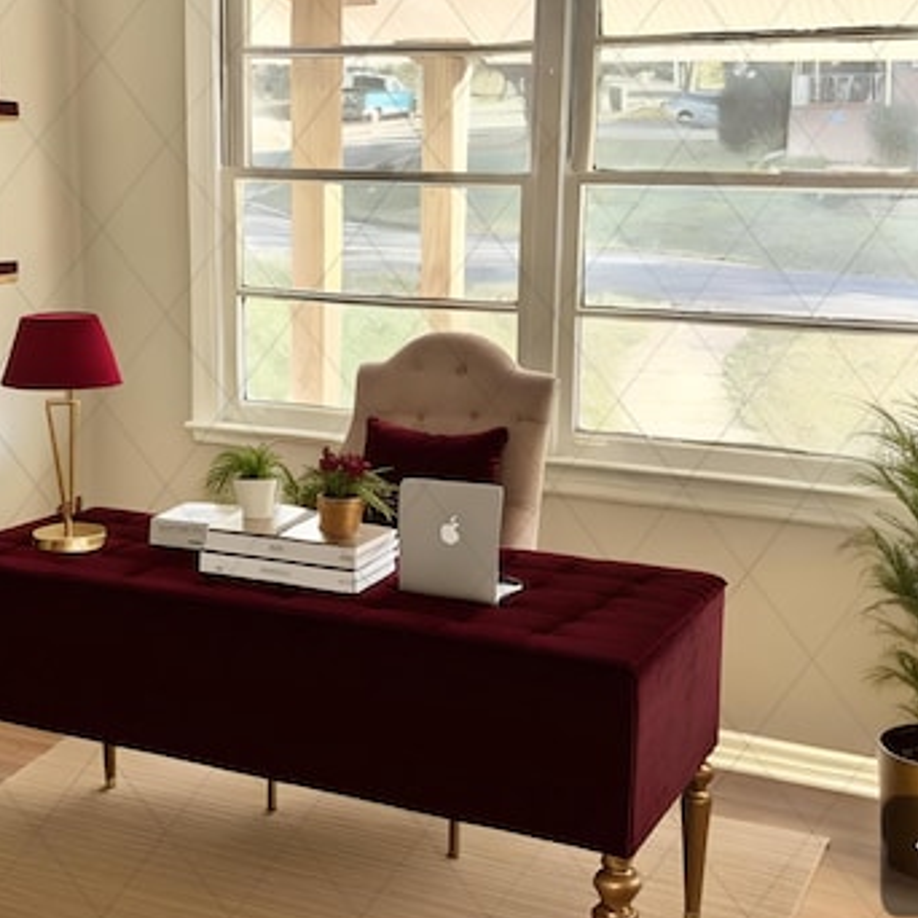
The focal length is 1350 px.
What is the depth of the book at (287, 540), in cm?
263.7
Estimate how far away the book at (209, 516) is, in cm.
287.1
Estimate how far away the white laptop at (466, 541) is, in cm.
253.3
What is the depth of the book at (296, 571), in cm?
262.5
